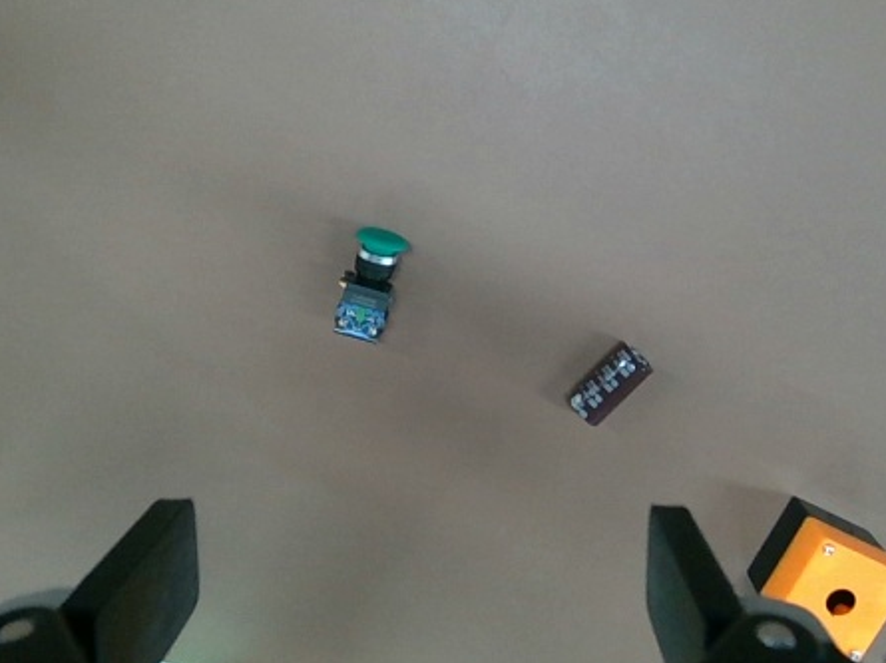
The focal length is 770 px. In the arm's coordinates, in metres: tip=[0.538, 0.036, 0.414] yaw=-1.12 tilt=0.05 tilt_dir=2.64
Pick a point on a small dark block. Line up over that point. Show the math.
Small dark block: at (610, 381)
Spot straight below the gripper: (483, 243)
Gap right in the image ≈ 0.093 m
Gap up in the image ≈ -0.100 m
Image right, in the arm's axes = (cos(yaw), sin(yaw)) = (cos(-1.12), sin(-1.12)) = (0.436, -0.900)
Image up, in the arm's axes = (-sin(yaw), cos(yaw)) = (0.900, 0.436)
Move = gap right × image right + gap up × image up = 0.093 × (0.436, -0.900) + (-0.100) × (0.900, 0.436) = (-0.049, -0.127) m
Target = tip + move = (0.538, 0.036) + (-0.049, -0.127) = (0.489, -0.091) m
Length of the move = √((-0.049)² + (-0.127)²) = 0.136 m
Lined up before the move (within 0.02 m)? 0.136 ≥ 0.02, so no
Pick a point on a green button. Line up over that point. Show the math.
Green button: at (381, 241)
Spot straight below the gripper: (483, 243)
Gap right in the image ≈ -0.073 m
Gap up in the image ≈ 0.005 m
Image right, in the arm's axes = (cos(yaw), sin(yaw)) = (cos(-1.12), sin(-1.12)) = (0.436, -0.900)
Image up, in the arm's axes = (-sin(yaw), cos(yaw)) = (0.900, 0.436)
Move = gap right × image right + gap up × image up = -0.073 × (0.436, -0.900) + 0.005 × (0.900, 0.436) = (-0.027, 0.068) m
Target = tip + move = (0.538, 0.036) + (-0.027, 0.068) = (0.511, 0.104) m
Length of the move = √((-0.027)² + 0.068²) = 0.073 m
Lined up before the move (within 0.02 m)? 0.073 ≥ 0.02, so no
